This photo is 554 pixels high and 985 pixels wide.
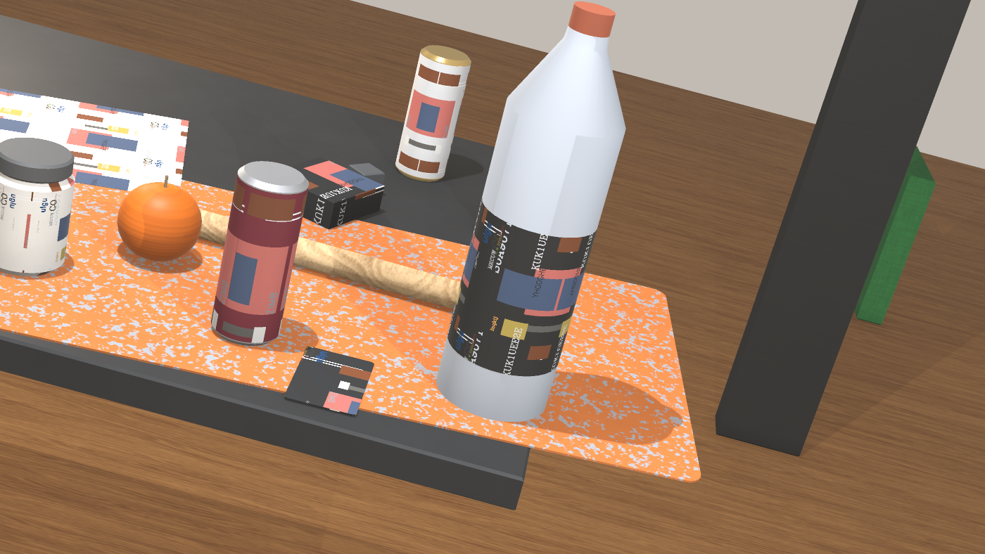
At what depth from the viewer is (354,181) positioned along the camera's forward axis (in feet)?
4.588

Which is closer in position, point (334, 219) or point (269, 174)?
point (269, 174)

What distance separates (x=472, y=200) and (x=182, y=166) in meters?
0.298

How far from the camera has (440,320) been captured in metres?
1.231

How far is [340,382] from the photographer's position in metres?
1.095

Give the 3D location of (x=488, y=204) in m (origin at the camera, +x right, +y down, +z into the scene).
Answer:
(-0.003, -0.053, 1.055)

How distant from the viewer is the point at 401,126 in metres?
1.667

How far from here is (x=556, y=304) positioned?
1.068m

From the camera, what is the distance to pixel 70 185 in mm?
1118

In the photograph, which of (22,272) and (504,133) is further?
(22,272)

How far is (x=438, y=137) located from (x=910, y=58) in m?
1.555

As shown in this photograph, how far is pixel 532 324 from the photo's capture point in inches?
42.04

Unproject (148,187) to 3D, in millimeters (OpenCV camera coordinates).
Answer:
(-280, -73, 1186)

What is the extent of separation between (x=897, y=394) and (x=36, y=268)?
2.781m

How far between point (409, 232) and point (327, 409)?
0.361 meters

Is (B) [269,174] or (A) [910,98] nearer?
(B) [269,174]

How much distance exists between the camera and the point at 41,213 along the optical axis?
1105mm

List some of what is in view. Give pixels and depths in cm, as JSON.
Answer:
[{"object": "jar", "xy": [34, 205], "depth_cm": 110.0}, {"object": "box", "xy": [338, 193], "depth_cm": 136.0}]
